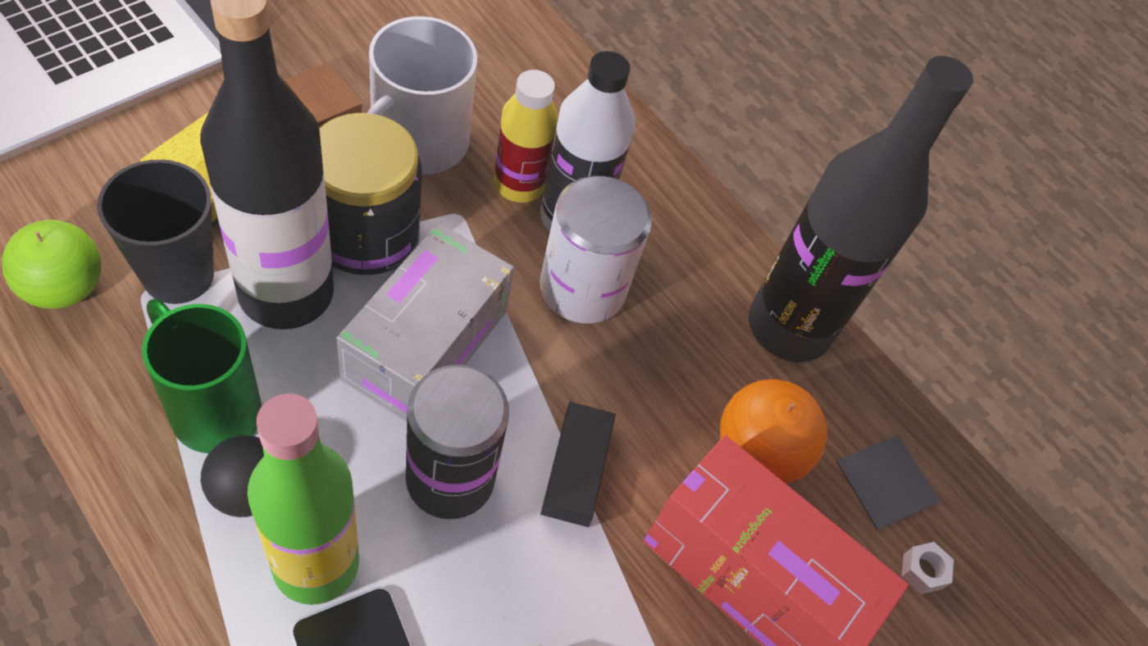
farther from viewpoint the can at x=454, y=440 vs the block at x=324, y=93:
the block
the bottle at x=302, y=504 depth from viewpoint:
58.0 cm
measured distance the can at x=454, y=440 to the block at x=324, y=93:
40.8 cm
camera distance the surface at x=476, y=105 minus the mug at x=198, y=360:
20.9 cm
